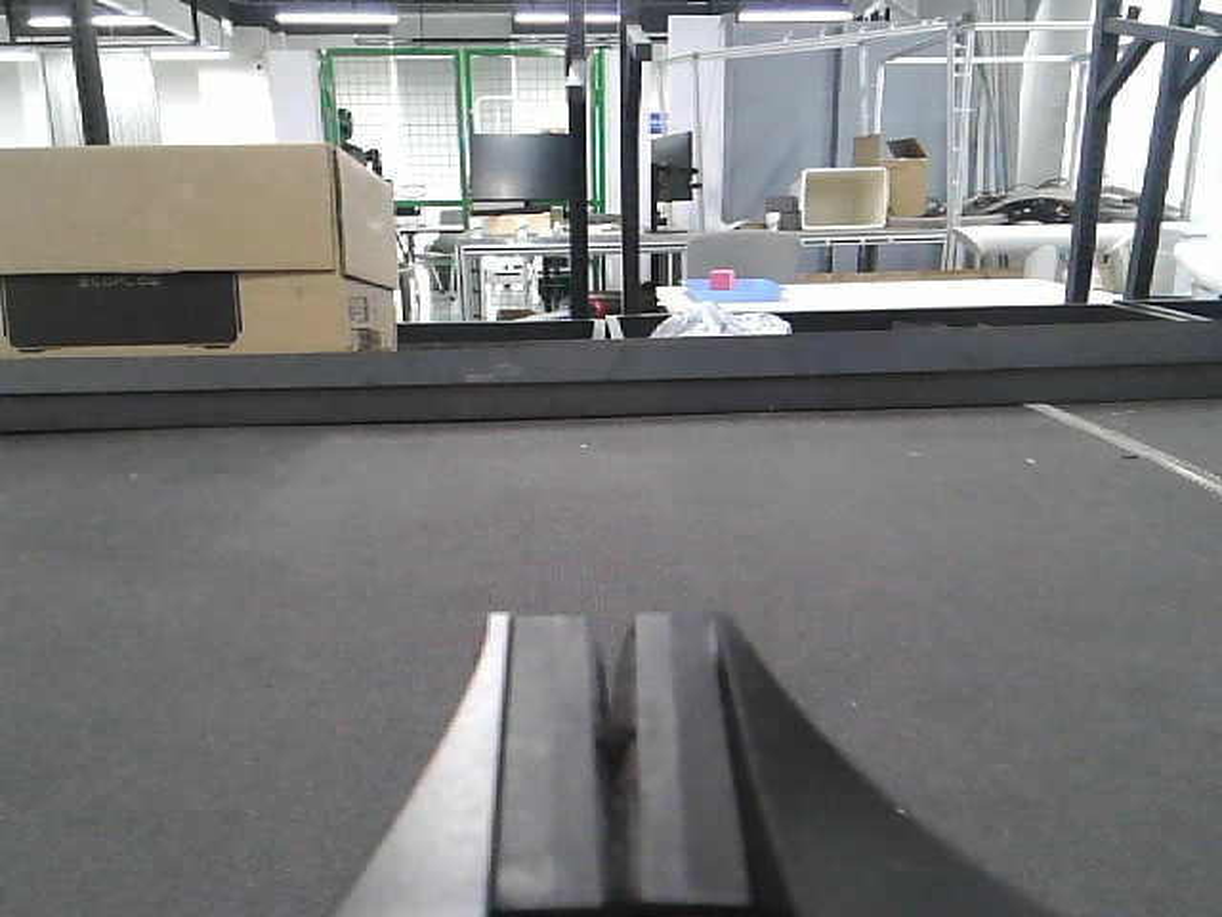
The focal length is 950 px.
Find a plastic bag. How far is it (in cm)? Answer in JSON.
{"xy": [707, 319], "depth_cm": 183.6}
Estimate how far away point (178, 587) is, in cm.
60.5
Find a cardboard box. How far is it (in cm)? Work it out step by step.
Position in the image: (142, 249)
Endpoints: (197, 148), (199, 353)
Apparent size = sqrt((199 - 197)**2 + (353 - 148)**2) = 205 px
Actual size ~ 21.1 cm
Depth = focal length * actual size / apparent size = 950 * 21.1 / 205 = 97.8 cm
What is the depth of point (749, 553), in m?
0.633
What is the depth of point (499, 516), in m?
0.720
